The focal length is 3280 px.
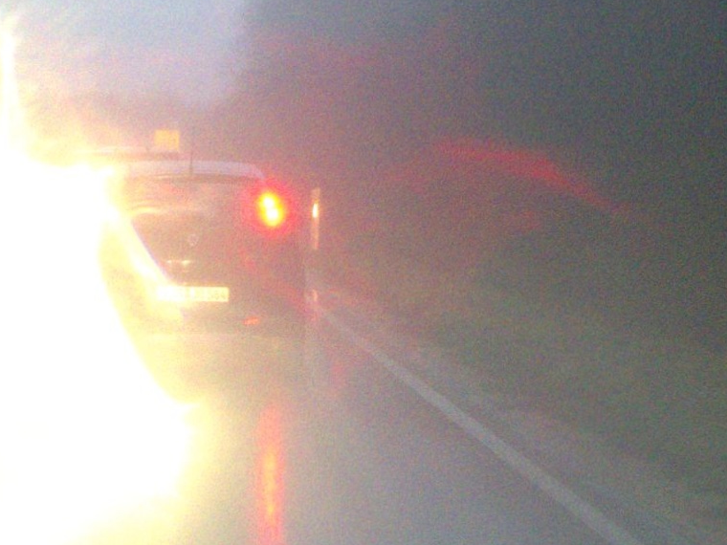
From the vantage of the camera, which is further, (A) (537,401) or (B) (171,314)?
(B) (171,314)

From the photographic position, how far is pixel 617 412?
19.0 meters

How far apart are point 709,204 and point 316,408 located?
2152 centimetres

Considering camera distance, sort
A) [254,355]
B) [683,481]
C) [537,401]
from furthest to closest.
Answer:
[254,355], [537,401], [683,481]

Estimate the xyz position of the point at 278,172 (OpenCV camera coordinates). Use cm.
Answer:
(-60, -70, 2312)

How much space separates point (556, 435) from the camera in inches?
732

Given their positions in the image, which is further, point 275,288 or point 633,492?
point 275,288

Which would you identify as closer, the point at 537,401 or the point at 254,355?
the point at 537,401

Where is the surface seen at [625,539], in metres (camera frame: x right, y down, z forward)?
(1.05, 1.07, 13.32)

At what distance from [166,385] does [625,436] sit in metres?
5.38

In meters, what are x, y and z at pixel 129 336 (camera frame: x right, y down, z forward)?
(-1.63, 0.44, 22.79)

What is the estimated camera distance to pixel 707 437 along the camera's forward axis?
57.9 ft

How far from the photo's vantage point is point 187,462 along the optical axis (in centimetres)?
2276

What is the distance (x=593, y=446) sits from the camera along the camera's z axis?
56.7 ft

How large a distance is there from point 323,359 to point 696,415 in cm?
516

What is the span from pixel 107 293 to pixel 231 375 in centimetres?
106

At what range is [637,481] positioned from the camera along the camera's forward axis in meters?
16.0

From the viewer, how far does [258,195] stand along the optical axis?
22935 mm

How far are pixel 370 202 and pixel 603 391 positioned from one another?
26418mm

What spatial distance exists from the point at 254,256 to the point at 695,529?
9.22 meters

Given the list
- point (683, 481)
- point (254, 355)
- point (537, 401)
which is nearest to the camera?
point (683, 481)

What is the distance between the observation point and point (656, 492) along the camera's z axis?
1521cm

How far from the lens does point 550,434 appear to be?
61.2 ft
